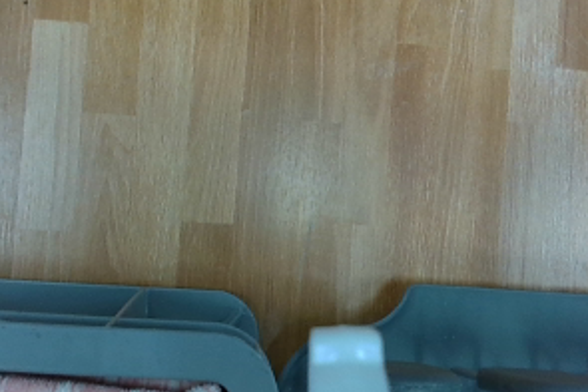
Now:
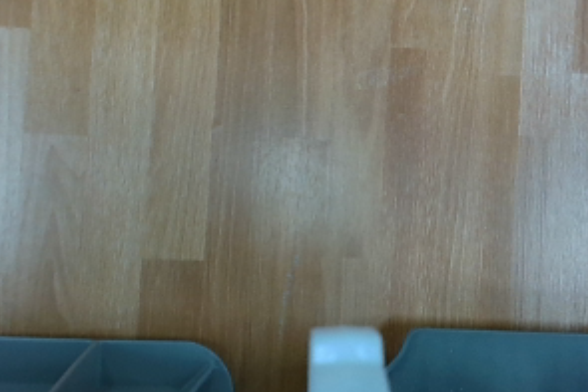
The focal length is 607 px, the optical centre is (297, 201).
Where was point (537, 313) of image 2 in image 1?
[521, 276]
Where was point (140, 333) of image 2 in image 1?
[179, 283]
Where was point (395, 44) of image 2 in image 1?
[400, 41]
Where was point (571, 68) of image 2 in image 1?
[554, 64]
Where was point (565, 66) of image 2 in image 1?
[549, 62]
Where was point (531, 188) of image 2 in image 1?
[517, 167]
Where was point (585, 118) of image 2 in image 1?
[566, 107]
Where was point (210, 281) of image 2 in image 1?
[238, 242]
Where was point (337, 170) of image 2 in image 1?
[349, 148]
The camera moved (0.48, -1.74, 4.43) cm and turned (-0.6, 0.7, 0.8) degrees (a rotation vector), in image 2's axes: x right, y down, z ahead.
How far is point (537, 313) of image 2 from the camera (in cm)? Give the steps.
Same point in image 1: (521, 276)
Lens distortion: small
Without the rotation = (521, 276) rotated by (0.6, -0.7, -0.8) degrees = (513, 266)
Disparity in y = 266 - 313 = -47 px
Pixels from centre = 266 - 201 = 65 px
Depth = (focal length · move down - pixels from centre · move ahead) / disparity = (607 · (-1.74) - 65 · 4.43) / (-47) = (-1056.18 - 287.95) / (-47) = -1344.13 / (-47) = 28.6 cm
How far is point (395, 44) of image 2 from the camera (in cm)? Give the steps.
Same point in image 1: (400, 41)
Lens distortion: small
Without the rotation = (400, 41) rotated by (0.6, -0.7, -0.8) degrees = (390, 33)
Disparity in y = 33 - 44 = -11 px
Pixels from centre = 33 - 201 = -168 px
Depth = (focal length · move down - pixels from centre · move ahead) / disparity = (607 · (-1.74) - (-168) · 4.43) / (-11) = (-1056.18 - (-744.24)) / (-11) = -311.94 / (-11) = 28.4 cm
